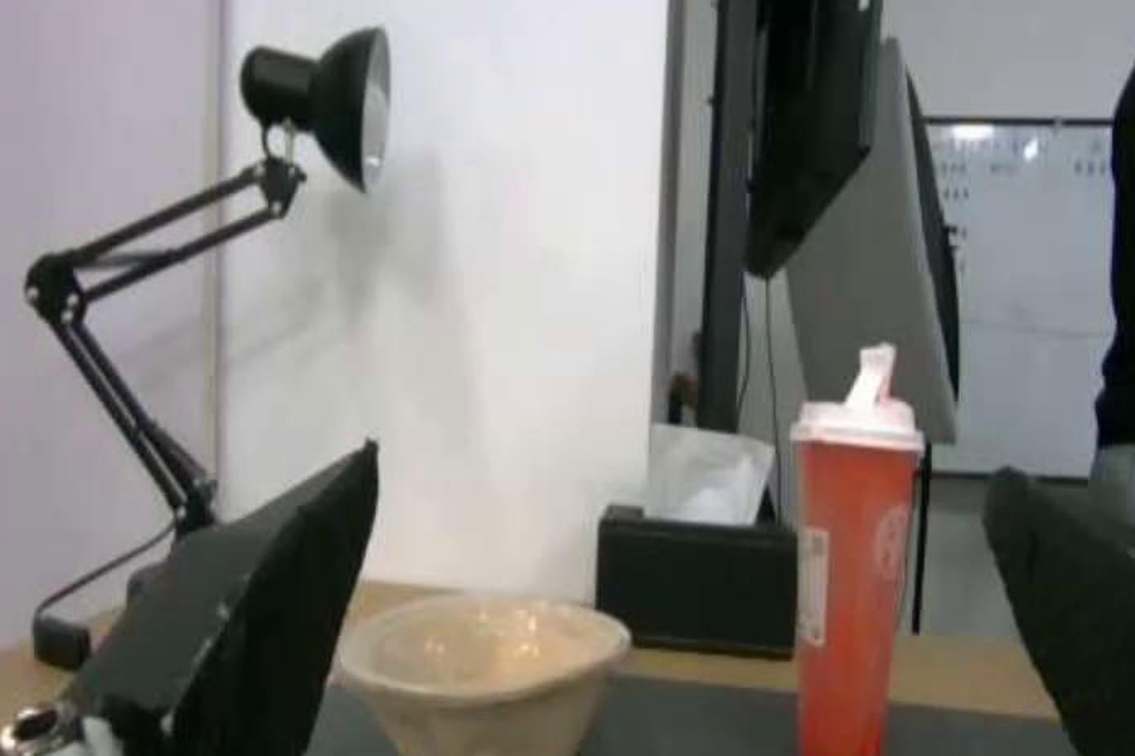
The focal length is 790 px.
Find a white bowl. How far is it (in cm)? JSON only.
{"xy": [487, 698], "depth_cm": 41.2}
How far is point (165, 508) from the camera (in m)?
0.957
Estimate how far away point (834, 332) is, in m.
2.031
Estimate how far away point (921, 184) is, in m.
1.723
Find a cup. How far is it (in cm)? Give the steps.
Pixel: (861, 446)
Opposite edges: (800, 561), (905, 559)
Size in pixels = sqrt((905 - 800)^2 + (561 - 559)^2) = 105 px
Physical size: about 6.7 cm
Distance = focal length * physical size / size in pixels = 790 * 6.7 / 105 = 50.4 cm
